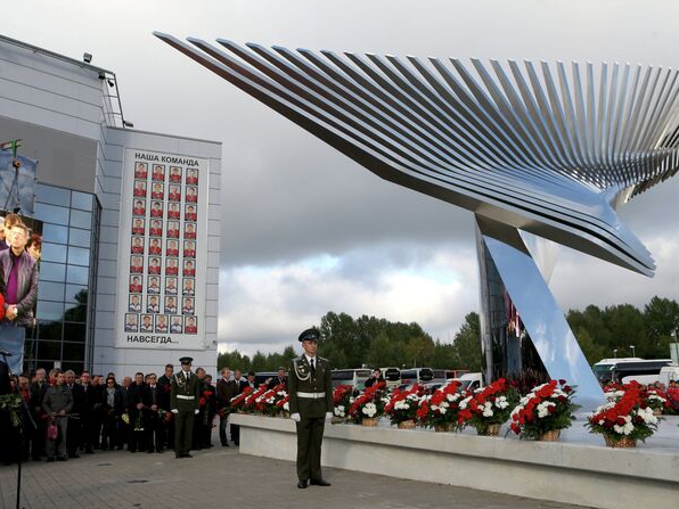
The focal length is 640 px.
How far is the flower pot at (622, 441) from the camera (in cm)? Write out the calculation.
Endpoints: (603, 440), (637, 443)
Actual size: about 31.1 cm
Size in the image = sqrt((637 - 603)^2 + (443 - 440)^2) = 34 px
Depth = focal length * actual size / size in the image = 640 * 31.1 / 34 = 585.4 cm
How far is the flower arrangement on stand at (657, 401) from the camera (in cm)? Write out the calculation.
Endpoints: (657, 389), (657, 415)
Actual size: about 25.2 cm
Size in the image = 415 - 389 = 26 px
Depth = focal length * actual size / size in the image = 640 * 25.2 / 26 = 620.3 cm
